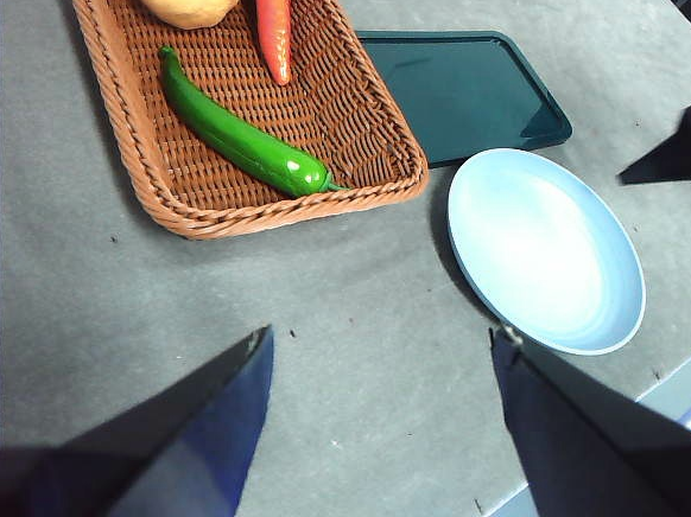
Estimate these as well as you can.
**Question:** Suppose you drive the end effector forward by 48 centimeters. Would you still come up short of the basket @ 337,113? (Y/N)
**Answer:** N

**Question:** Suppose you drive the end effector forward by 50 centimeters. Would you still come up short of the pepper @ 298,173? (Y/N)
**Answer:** N

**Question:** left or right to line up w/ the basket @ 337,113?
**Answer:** left

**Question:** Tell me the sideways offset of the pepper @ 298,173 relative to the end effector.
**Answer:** 5.9 centimeters to the left

